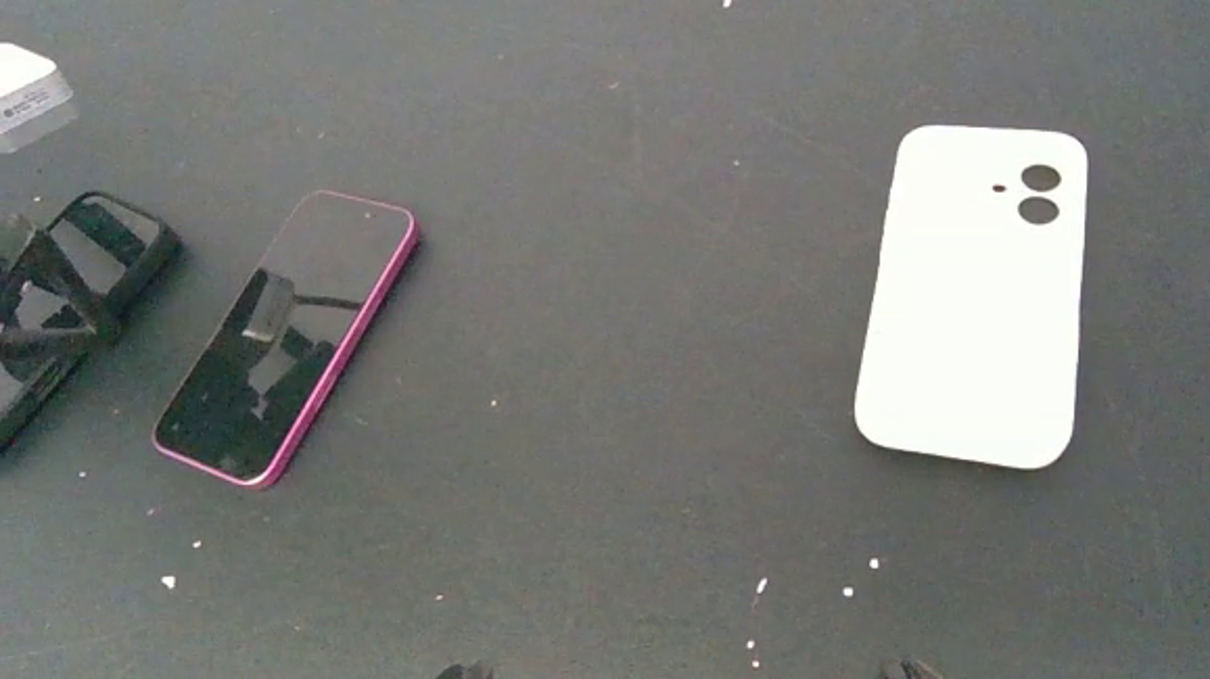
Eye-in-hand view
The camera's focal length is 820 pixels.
Q: How long does the magenta phone at (243,408) measure from end to end? Round it.
A: 0.15 meters
Q: what depth is the pale pink soft-rimmed case at (308,412) at
Round it.
A: 0.36 meters
